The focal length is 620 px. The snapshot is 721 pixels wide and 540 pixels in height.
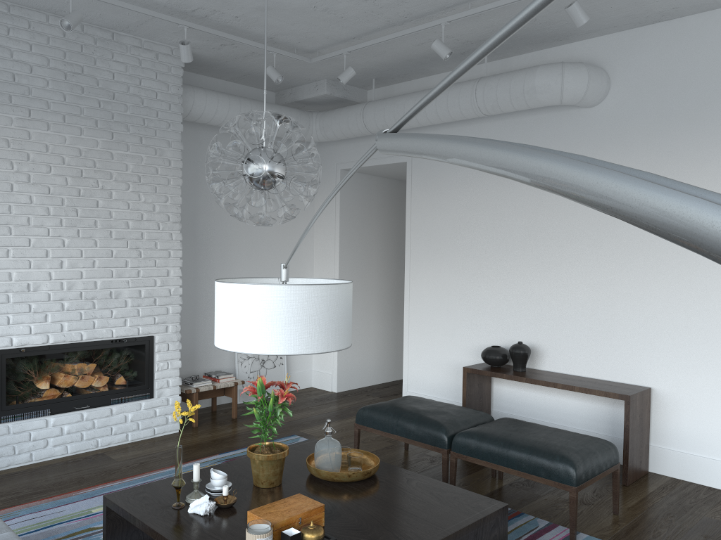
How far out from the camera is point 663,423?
445 cm

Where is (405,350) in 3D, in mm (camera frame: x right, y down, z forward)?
(447, 793, 6140)

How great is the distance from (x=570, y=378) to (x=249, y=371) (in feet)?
10.5

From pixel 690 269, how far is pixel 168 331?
4006mm

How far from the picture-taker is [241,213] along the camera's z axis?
2.87 m

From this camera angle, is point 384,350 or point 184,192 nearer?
point 184,192

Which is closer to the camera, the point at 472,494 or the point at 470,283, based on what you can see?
the point at 472,494

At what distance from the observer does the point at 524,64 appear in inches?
204

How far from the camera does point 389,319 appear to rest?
743cm

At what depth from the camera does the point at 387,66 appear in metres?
5.61

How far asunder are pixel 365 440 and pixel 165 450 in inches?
62.1

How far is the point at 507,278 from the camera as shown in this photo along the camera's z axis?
5.33m

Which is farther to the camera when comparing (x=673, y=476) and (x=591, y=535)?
(x=673, y=476)

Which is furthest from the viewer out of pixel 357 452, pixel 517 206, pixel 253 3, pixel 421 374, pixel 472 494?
pixel 421 374

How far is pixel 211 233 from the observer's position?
6119 millimetres

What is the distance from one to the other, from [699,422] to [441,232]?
2.60m

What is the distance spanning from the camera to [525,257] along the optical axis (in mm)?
5207

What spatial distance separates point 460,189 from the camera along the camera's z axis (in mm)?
5658

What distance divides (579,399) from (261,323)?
12.5ft

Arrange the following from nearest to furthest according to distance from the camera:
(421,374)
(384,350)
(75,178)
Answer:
(75,178) < (421,374) < (384,350)

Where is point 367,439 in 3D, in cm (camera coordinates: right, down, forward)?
(6, 140, 518)

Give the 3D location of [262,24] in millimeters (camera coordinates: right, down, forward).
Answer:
(-727, -1815, 4619)

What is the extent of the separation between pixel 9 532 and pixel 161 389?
8.66 feet
